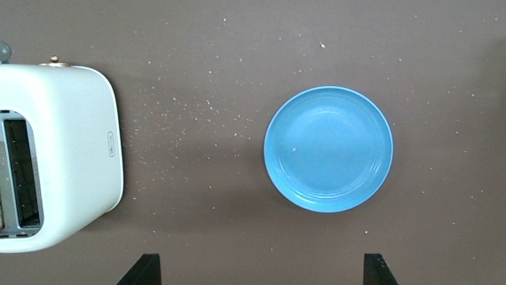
What is the projected distance from the fingertips to the white toaster at 70,154 along the approach direction? Round it.
25 cm
In this wrist-cam shot, is the white toaster at 70,154 on the left or the right side of the fingers?
left
